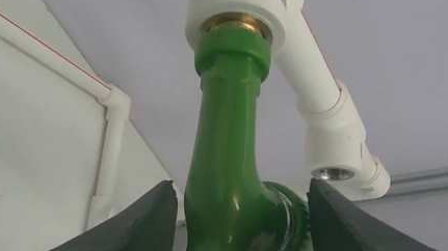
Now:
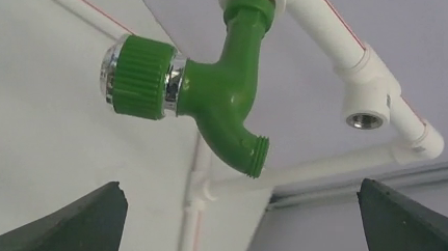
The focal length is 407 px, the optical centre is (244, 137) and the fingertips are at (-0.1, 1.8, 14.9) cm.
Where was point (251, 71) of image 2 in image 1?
[249, 157]
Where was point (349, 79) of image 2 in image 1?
[319, 124]
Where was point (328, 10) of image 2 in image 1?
[312, 43]
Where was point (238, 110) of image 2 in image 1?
[239, 226]
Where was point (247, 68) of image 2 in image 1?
[243, 152]
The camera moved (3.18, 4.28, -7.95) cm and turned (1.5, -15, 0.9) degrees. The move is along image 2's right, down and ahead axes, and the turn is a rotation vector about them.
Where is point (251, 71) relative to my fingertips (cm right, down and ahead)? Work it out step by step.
In image 1: (249, 157)
Lens distortion: small
Corrected for the turn = (249, 157) rotated by (-1.5, 15, -0.9) degrees = (359, 168)
Shift in x = 359 − 251 = 108 px
Pixels from centre = 359 − 244 = 115 px
Depth = (focal length × move right − pixels from centre × move ahead) ÷ shift = (407 × 3.18 − 115 × (-7.95)) ÷ 108 = (1294.26 − (-914.25)) ÷ 108 = 2208.51 ÷ 108 = 20.4 cm
Right of the camera = (x − centre x) × depth ÷ focal length = (251 − 244) × 20.4 ÷ 407 = 0.4 cm
Down from the camera = (y − centre y) × depth ÷ focal length = (71 − 137) × 20.4 ÷ 407 = -3.3 cm
Offset = (right, down, depth) − fingertips = (0.4, -3.3, 20.4) − (-0.1, 1.8, 14.9) = (0.5, -5.1, 5.5) cm
If I closed now, would that point be between the fingertips? no
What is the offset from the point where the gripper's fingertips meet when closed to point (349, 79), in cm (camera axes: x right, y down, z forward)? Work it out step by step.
In image 1: (319, 124)
Lens distortion: small
Corrected for the turn = (319, 124) rotated by (-1.5, 15, -0.9) degrees = (437, 132)
Shift in x = 437 − 349 = 88 px
Pixels from centre = 437 − 244 = 193 px
Depth = (focal length × move right − pixels from centre × move ahead) ÷ shift = (407 × 3.18 − 193 × (-7.95)) ÷ 88 = (1294.26 − (-1534.35)) ÷ 88 = 2828.61 ÷ 88 = 32.1 cm
Right of the camera = (x − centre x) × depth ÷ focal length = (349 − 244) × 32.1 ÷ 407 = 8.3 cm
Down from the camera = (y − centre y) × depth ÷ focal length = (79 − 137) × 32.1 ÷ 407 = -4.6 cm
Offset = (right, down, depth) − fingertips = (8.3, -4.6, 32.1) − (-0.1, 1.8, 14.9) = (8.4, -6.4, 17.2) cm
If I closed now, would that point be between the fingertips? no
